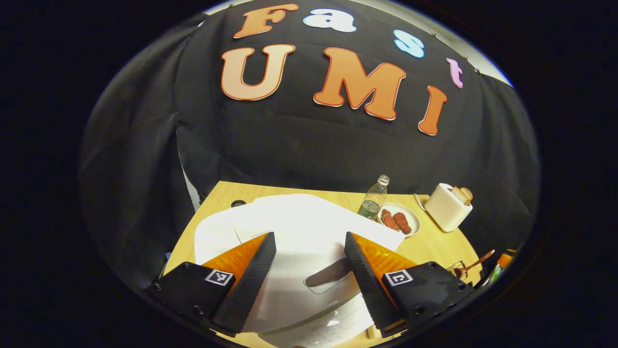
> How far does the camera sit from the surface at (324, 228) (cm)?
Around 18.0 cm
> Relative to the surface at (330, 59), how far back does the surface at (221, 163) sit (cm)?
Around 24.5 cm
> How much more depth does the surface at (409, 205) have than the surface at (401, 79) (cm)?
Around 16.9 cm
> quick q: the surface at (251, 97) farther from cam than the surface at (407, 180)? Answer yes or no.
No
